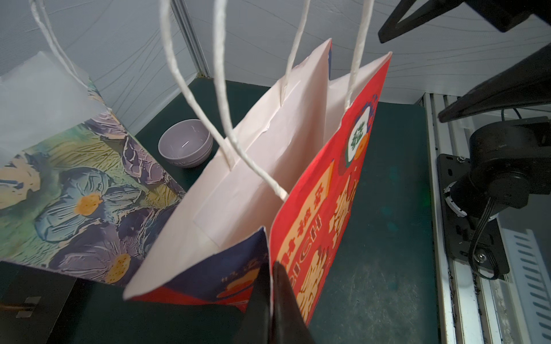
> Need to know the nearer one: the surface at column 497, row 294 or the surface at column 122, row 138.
The surface at column 122, row 138
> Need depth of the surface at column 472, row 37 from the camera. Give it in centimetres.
40.5 centimetres
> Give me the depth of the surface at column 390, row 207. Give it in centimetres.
34.6 centimetres
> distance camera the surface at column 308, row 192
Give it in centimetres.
9.5 centimetres
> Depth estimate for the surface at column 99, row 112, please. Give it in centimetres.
13.9 centimetres
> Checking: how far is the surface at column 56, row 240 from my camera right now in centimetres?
14.3 centimetres
